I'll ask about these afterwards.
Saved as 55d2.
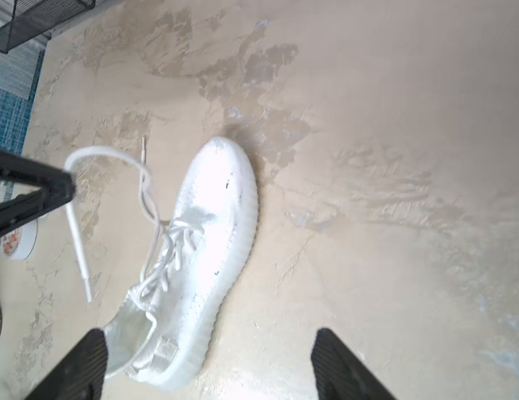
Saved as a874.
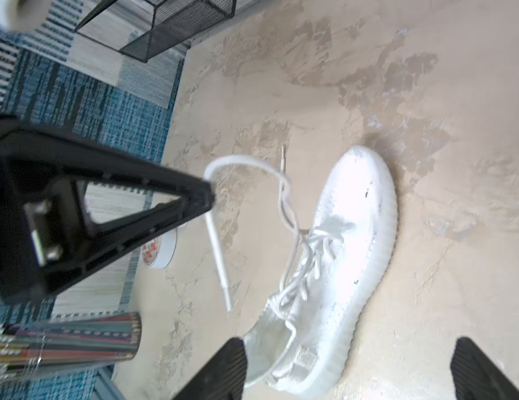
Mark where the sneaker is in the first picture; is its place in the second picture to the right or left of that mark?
right
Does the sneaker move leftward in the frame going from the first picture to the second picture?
no
